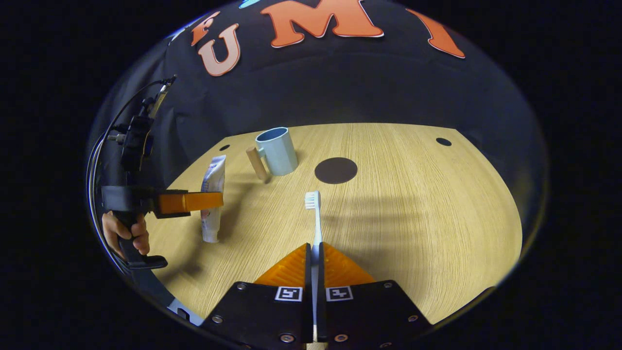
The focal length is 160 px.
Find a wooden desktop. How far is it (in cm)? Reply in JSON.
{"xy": [413, 204], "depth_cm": 22.3}
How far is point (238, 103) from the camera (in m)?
0.540
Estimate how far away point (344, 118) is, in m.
0.514
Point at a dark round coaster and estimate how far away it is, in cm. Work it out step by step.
Location: (336, 170)
Opposite edges: (314, 170), (357, 170)
Size in the image = 357 − 314 = 43 px
Real size ≈ 9.4 cm
Depth = focal length × real size / size in the image = 160 × 9.4 / 43 = 35.0 cm
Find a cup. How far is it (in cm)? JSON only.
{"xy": [278, 150], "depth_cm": 31.1}
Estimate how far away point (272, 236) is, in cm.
22.9
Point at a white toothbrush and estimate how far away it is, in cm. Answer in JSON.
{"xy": [315, 204], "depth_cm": 17.1}
